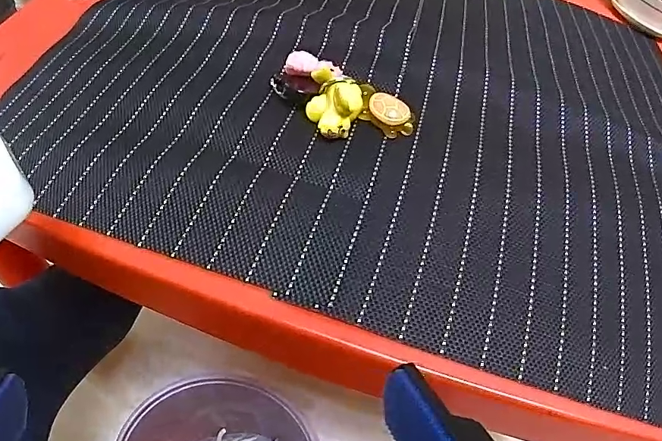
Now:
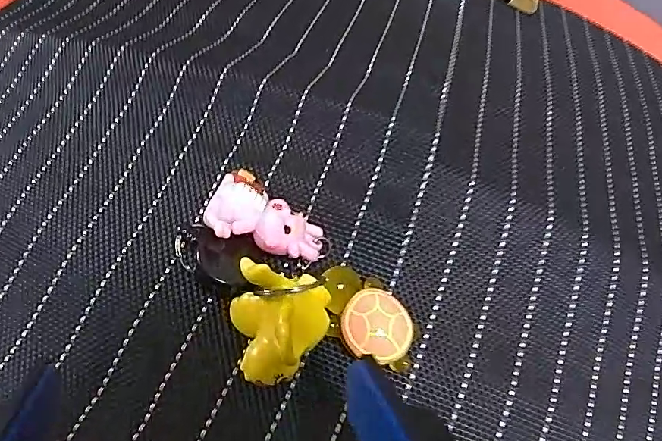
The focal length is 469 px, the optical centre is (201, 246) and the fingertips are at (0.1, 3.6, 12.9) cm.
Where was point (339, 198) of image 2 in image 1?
[358, 63]
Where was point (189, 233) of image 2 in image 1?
[277, 77]
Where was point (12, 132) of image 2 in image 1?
[143, 54]
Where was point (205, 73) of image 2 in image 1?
[268, 18]
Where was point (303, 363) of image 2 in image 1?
[352, 129]
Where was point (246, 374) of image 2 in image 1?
[322, 129]
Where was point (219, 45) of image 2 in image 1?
[274, 6]
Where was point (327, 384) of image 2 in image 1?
[368, 141]
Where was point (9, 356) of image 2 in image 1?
[162, 155]
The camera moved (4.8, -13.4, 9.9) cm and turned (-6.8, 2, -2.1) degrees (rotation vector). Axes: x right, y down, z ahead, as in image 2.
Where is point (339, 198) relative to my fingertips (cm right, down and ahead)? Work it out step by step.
Same point in image 1: (358, 63)
Lens distortion: too large to triangulate
Estimated depth ≈ 17.9 cm
Right of the camera ≈ 5.5 cm
Down from the camera ≈ -1.9 cm
From the fingertips = (right, down, depth) - fingertips = (5.5, -1.9, 17.9) - (0.1, 3.6, 12.9) = (5.4, -5.5, 5.0) cm
Is that point where the fingertips would close? no
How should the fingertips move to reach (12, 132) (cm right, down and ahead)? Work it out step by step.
Same point in image 1: (143, 54)
Lens distortion: too large to triangulate
Estimated depth ≈ 22.6 cm
Right of the camera ≈ -9.9 cm
Down from the camera ≈ -5.9 cm
From the fingertips = (right, down, depth) - fingertips = (-9.9, -5.9, 22.6) - (0.1, 3.6, 12.9) = (-10.0, -9.5, 9.7) cm
Is that point where the fingertips would close? no
